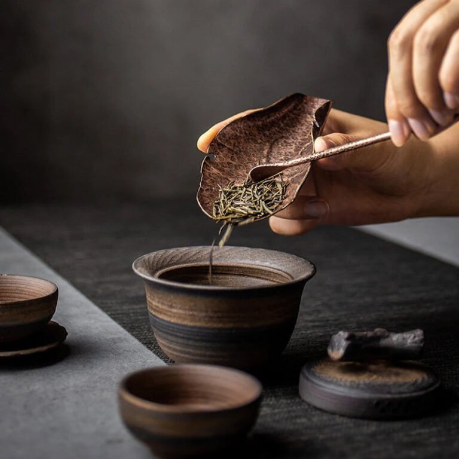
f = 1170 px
- What distance separates point 185,338 from the leaf-shaped tea scoop seen at 263,147? Round it.
- 17 cm.
- For the leaf-shaped tea scoop seen at 263,147 and the ceramic bowl seen at 224,303, which is farther from the camera?
- The leaf-shaped tea scoop.
- Is the separation between the bowl rim seen at 219,287 and the camera under 100 cm? Yes or no?
- Yes.
- How far from the bowl rim seen at 219,287 is the ceramic bowl seen at 224,303? Round it.
- 1 cm.
